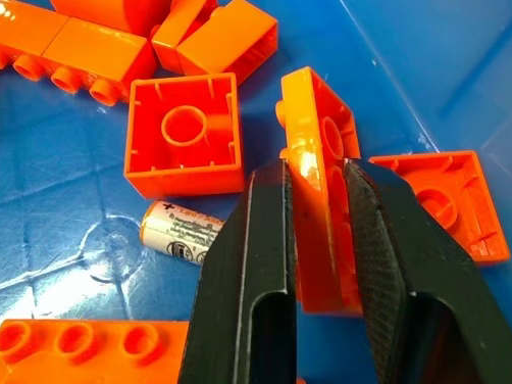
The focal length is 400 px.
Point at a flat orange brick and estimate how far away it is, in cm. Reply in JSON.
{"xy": [319, 131], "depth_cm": 10.2}
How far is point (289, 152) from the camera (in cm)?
10.3
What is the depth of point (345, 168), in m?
0.097
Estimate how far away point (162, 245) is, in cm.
11.3
